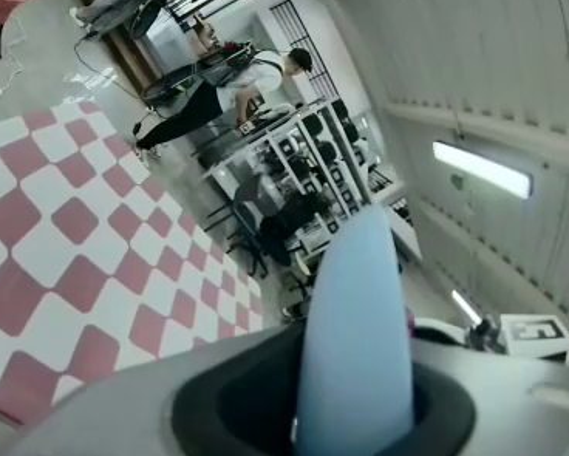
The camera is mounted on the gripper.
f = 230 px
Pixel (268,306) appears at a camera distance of 2.64 m.
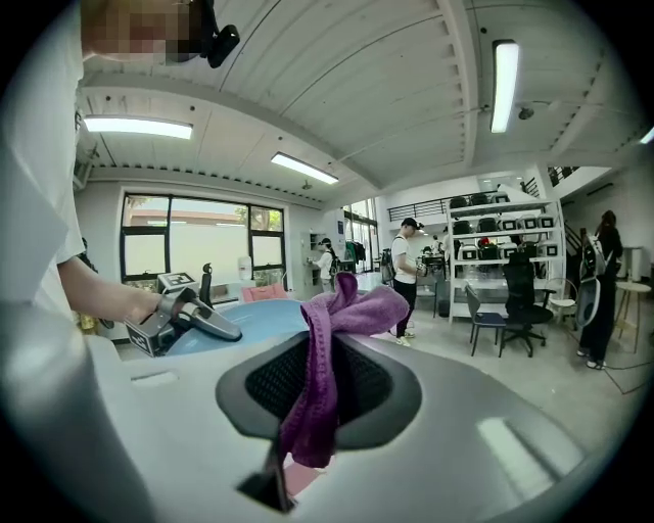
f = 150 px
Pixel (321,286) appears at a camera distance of 3.85 m.
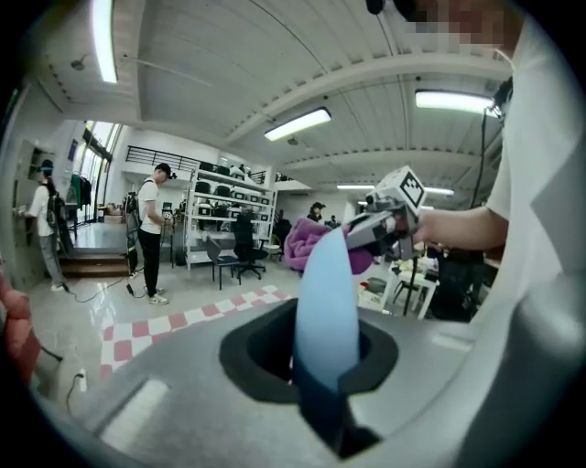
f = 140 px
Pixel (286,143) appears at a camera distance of 2.80 m.
